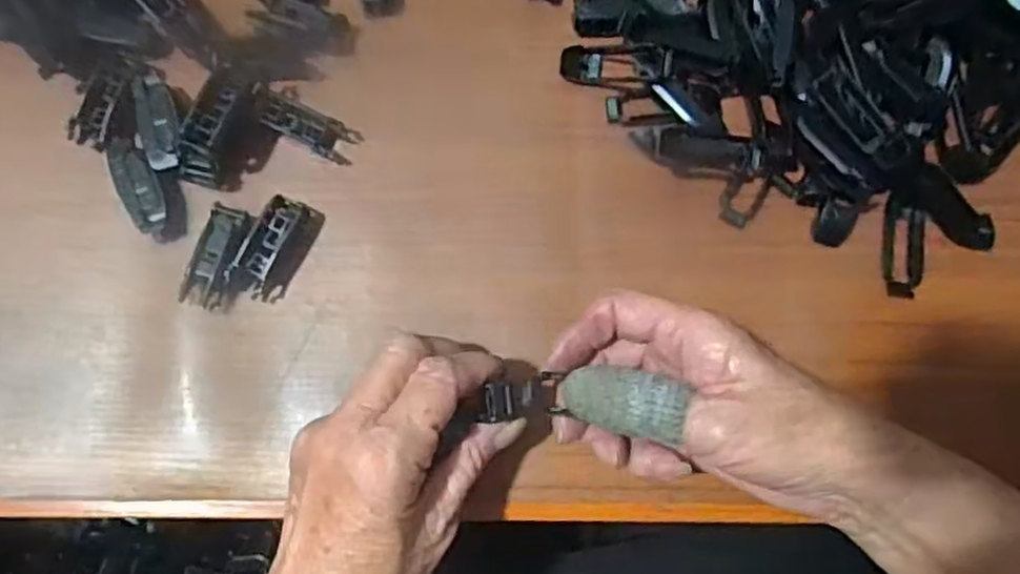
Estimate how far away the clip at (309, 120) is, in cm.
35.9
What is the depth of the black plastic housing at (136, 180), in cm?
34.8
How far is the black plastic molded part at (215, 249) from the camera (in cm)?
34.4
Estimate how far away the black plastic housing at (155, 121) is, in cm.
34.9
